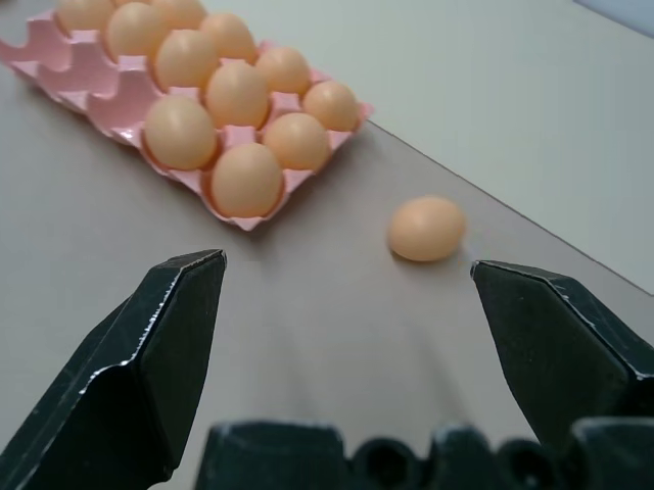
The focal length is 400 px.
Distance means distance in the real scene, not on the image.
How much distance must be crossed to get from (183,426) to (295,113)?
0.720 ft

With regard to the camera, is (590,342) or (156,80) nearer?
(590,342)

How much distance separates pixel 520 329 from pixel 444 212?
0.15 m

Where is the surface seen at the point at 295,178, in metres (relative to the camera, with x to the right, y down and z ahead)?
(-0.015, -0.037, 0.231)

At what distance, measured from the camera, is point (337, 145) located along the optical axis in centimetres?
25.6

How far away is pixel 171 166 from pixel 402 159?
6.26 inches

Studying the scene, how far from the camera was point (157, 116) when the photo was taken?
0.24 meters

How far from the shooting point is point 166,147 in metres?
0.23

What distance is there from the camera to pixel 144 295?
0.07 m

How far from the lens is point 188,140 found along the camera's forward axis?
227mm

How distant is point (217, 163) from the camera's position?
231 millimetres

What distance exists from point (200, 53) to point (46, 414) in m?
0.27

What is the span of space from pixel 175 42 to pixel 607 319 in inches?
11.63

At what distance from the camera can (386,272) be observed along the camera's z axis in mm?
235

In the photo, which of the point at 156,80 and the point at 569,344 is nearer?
the point at 569,344

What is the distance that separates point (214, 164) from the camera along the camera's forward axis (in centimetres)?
23.5

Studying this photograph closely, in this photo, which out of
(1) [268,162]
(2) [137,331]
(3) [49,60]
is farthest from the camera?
(3) [49,60]

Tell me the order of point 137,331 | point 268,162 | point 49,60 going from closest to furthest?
point 137,331, point 268,162, point 49,60

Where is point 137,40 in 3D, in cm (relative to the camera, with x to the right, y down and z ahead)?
(-12.7, -14.0, 27.8)

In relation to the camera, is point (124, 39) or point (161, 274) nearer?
point (161, 274)

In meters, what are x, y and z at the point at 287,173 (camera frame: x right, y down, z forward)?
(-0.019, -0.039, 0.231)

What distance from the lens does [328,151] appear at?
0.826ft

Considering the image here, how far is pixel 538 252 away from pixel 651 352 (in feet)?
0.72
